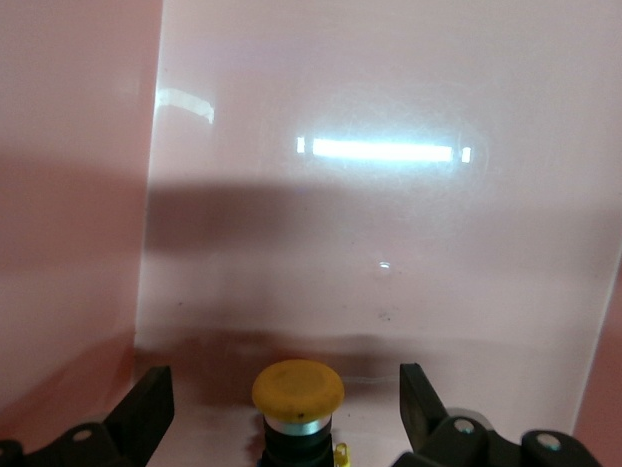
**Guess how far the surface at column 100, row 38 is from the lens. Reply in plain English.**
The camera depth at the surface at column 100, row 38 is 128 mm.

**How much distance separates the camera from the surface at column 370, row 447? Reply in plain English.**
The surface at column 370, row 447 has a depth from the camera of 189 mm.

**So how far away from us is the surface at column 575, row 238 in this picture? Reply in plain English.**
The depth of the surface at column 575, row 238 is 173 mm.

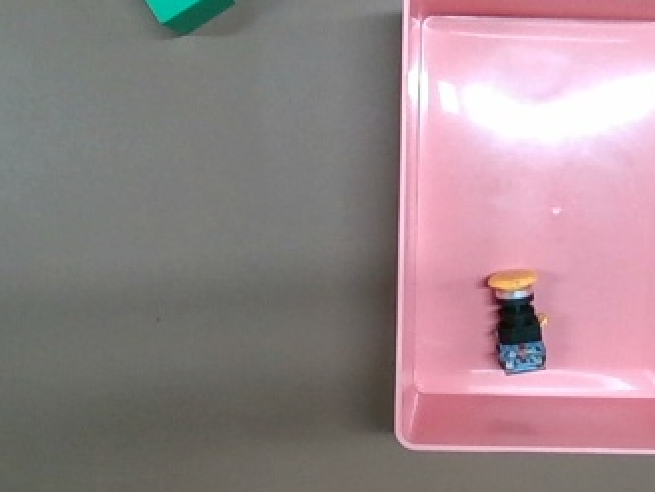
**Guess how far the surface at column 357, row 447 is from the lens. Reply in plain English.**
The camera depth at the surface at column 357, row 447 is 640 mm.

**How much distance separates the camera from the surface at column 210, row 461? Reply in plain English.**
The surface at column 210, row 461 has a depth from the camera of 658 mm.

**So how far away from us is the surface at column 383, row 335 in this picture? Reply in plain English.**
The depth of the surface at column 383, row 335 is 626 mm.

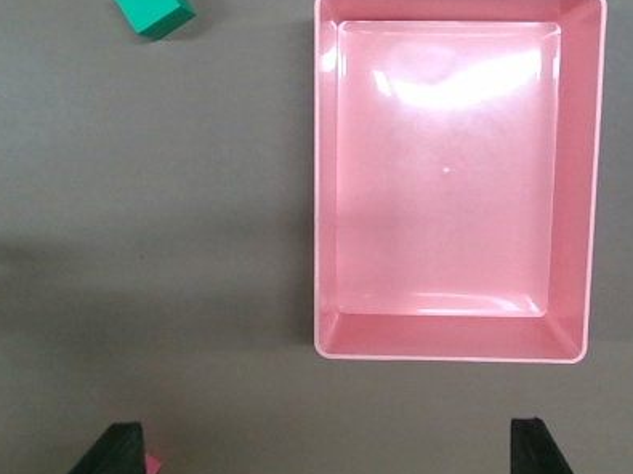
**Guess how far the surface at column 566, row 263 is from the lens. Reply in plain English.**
The camera depth at the surface at column 566, row 263 is 570 mm.

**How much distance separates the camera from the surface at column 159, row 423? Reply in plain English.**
The surface at column 159, row 423 has a depth from the camera of 710 mm.

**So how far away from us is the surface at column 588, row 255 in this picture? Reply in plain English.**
The depth of the surface at column 588, row 255 is 515 mm.

